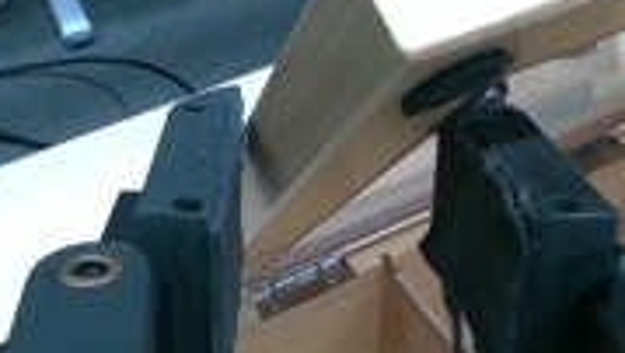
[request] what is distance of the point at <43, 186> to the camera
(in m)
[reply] About 0.441 metres
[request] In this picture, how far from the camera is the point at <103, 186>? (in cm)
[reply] About 43.8 centimetres
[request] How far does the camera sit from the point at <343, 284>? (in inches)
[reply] About 11.4 inches
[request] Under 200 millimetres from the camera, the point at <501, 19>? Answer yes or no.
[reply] Yes
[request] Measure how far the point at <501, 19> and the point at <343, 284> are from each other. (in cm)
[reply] About 22.5 centimetres
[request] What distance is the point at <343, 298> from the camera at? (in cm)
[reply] About 29.5 centimetres
